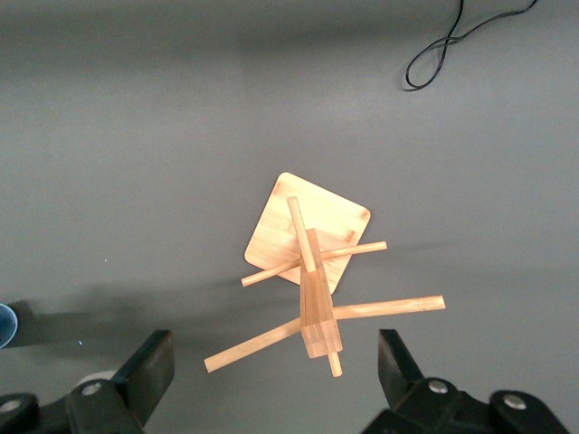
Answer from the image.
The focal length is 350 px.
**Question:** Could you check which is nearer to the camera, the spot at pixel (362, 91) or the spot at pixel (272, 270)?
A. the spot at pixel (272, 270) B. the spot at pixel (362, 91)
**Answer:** A. the spot at pixel (272, 270)

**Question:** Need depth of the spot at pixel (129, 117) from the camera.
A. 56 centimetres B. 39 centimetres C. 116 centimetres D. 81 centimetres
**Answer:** A. 56 centimetres

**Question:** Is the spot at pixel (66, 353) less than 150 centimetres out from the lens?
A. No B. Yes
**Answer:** B. Yes

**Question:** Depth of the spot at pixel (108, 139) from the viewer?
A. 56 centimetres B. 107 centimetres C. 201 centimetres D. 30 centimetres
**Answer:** A. 56 centimetres

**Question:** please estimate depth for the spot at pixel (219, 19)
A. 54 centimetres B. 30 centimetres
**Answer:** A. 54 centimetres

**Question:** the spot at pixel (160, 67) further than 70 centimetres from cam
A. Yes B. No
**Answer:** B. No

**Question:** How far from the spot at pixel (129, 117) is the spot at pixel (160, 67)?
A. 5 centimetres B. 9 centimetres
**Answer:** B. 9 centimetres

